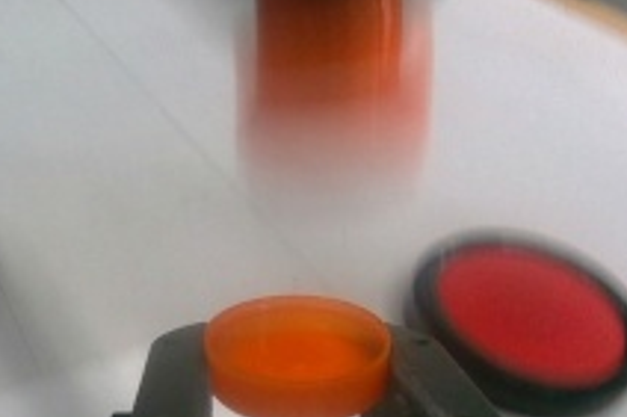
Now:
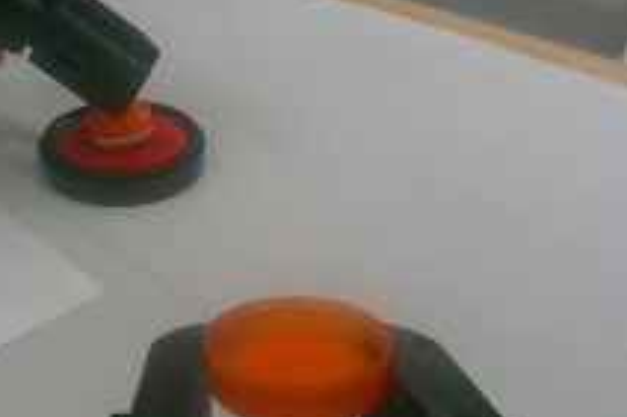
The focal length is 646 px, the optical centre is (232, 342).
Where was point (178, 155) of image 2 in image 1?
[622, 363]
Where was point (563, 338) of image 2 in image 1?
out of view
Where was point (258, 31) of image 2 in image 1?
out of view
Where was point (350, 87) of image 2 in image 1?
out of view
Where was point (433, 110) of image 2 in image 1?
out of view
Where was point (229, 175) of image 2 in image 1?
out of view
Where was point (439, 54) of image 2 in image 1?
out of view
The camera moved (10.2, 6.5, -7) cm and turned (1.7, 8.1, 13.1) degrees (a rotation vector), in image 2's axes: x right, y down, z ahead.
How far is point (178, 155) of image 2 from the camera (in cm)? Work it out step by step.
Match in image 1: (622, 363)
Lens distortion: small
Corrected for the turn = (622, 363) rotated by (-1.7, -8.1, -13.1) degrees = (504, 307)
Disparity in x = 504 - 178 = 326 px
Pixels from centre = 504 - 232 = 272 px
Depth = (focal length × move right - pixels from centre × move ahead) / disparity = (646 × 10.2 - 272 × (-7)) / 326 = (6589.2 - (-1904)) / 326 = 8493.2 / 326 = 26.1 cm
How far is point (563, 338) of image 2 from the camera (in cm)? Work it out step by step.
Match in image 1: out of view, so can't triangulate
Depth by eye ≈ 20.7 cm
